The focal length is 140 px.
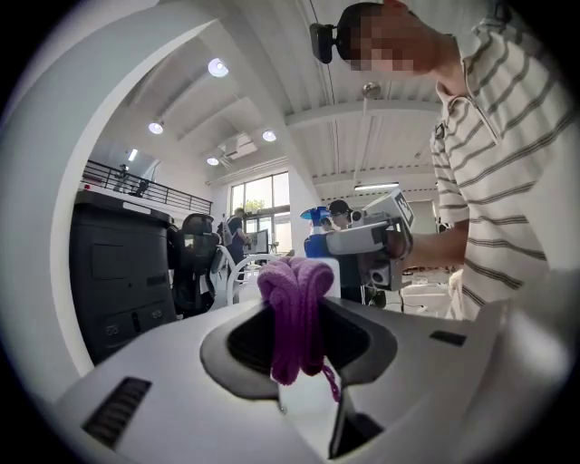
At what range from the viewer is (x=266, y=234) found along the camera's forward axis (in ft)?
8.044

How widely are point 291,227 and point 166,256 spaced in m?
4.753

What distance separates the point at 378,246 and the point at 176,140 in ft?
23.805

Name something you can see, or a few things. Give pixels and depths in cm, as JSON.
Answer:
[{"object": "bunched purple cloth", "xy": [294, 313], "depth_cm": 7.8}, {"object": "dispenser", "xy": [317, 240], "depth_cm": 14.3}]

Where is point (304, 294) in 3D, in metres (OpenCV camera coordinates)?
(0.007, 0.040, 0.081)

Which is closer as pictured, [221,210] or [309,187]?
[309,187]

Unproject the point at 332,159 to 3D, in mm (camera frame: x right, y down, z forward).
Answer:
(832, -1484, 2625)

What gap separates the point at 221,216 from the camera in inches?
245.60

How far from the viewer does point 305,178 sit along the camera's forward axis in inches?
116.43

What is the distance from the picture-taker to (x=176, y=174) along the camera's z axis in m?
4.425

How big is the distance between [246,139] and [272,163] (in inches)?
57.94

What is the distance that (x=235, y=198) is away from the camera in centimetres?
648.1

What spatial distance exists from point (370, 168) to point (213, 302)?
3.834m

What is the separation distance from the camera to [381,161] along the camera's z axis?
2603mm

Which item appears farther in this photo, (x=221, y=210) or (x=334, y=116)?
(x=221, y=210)

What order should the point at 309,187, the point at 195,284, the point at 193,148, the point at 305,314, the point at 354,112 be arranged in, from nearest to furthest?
the point at 305,314 → the point at 195,284 → the point at 354,112 → the point at 309,187 → the point at 193,148

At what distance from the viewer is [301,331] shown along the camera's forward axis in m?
0.077

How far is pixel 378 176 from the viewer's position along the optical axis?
2.913 m
